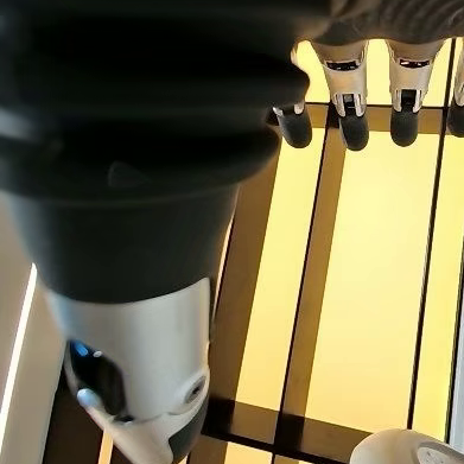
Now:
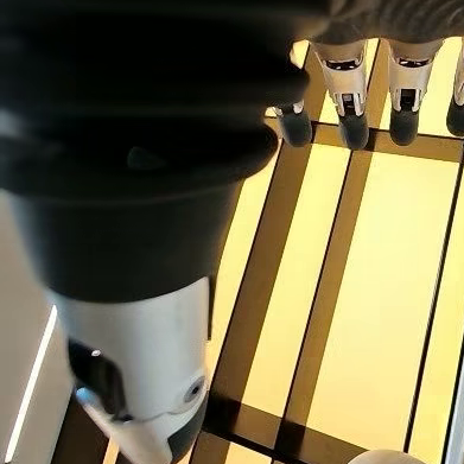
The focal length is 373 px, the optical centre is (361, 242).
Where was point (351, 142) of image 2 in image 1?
on the gripper
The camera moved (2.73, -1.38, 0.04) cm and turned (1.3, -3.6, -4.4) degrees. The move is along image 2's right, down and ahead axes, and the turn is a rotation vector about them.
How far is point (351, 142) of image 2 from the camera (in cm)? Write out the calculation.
Match in image 1: it moves with the camera, so can't triangulate
Depth by eye ≈ 18.5 cm
